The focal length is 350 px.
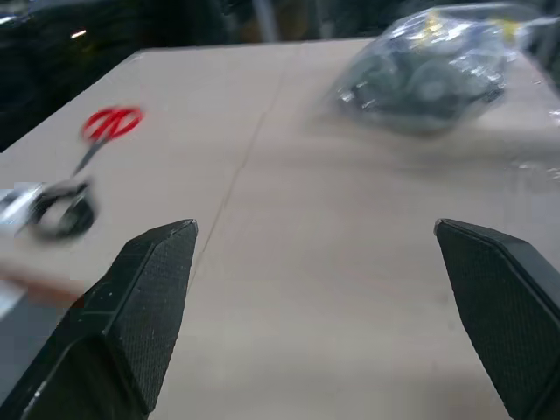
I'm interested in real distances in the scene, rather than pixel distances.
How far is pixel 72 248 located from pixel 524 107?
19.72 inches

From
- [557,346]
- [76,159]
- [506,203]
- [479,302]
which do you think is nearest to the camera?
[557,346]

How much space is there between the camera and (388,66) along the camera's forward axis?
41.2 centimetres

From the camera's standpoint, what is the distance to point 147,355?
0.067 m

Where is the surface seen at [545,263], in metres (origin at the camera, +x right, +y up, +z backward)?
(0.053, -0.011, -0.068)

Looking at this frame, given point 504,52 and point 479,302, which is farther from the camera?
point 504,52

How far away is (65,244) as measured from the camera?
0.304 metres

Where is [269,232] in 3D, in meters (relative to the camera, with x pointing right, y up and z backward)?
(-0.009, -0.018, -0.296)

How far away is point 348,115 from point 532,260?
14.72 inches

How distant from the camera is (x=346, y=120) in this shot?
0.413 m

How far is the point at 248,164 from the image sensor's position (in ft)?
1.236

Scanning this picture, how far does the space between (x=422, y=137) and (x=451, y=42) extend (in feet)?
0.366

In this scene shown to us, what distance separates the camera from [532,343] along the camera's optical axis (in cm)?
6.3

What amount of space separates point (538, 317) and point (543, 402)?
0.015 metres

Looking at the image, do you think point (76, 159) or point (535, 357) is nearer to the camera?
point (535, 357)

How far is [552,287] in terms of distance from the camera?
0.063 meters

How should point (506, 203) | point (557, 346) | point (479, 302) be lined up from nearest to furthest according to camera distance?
1. point (557, 346)
2. point (479, 302)
3. point (506, 203)

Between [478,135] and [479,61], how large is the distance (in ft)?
0.254

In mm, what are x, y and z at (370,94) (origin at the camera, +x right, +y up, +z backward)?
(113, 146, -428)

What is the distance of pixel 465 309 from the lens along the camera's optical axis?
84mm

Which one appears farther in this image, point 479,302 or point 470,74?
point 470,74

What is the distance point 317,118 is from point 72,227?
0.292 m

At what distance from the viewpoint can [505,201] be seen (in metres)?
0.298
